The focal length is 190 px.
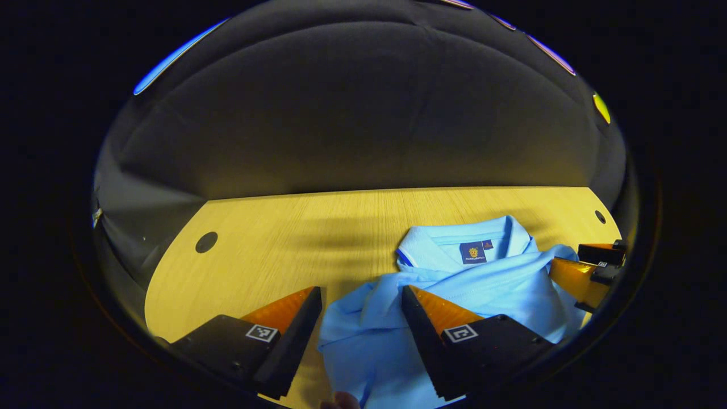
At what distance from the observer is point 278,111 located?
0.156 m

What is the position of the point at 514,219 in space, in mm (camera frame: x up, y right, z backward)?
(-17, 190, -170)

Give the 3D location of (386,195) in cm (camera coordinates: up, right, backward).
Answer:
(2.0, 3.4, -26.4)

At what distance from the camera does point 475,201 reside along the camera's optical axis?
231 mm

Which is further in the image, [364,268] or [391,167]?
[391,167]

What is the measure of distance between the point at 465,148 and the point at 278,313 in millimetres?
262

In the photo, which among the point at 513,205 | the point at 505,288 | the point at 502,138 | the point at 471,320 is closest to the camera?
the point at 471,320

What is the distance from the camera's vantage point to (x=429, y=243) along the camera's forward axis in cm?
18.0

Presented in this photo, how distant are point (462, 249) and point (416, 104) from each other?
0.180m

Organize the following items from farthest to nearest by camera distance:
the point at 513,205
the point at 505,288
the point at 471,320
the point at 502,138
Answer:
the point at 513,205
the point at 502,138
the point at 505,288
the point at 471,320

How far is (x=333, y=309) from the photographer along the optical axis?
0.437ft

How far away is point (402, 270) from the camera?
0.544 ft

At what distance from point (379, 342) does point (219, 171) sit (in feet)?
1.130

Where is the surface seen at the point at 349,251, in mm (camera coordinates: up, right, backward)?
(-55, -16, -194)

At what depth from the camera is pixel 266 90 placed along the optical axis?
5.11 inches

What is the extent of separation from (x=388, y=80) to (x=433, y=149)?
10.8 centimetres

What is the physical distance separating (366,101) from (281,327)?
21.3 centimetres

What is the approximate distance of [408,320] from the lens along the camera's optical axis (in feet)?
0.338

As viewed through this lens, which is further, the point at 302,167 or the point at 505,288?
the point at 302,167

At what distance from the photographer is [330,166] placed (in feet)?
0.770

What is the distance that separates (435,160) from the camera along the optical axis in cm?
21.5

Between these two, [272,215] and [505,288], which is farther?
[272,215]

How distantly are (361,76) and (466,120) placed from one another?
122 mm
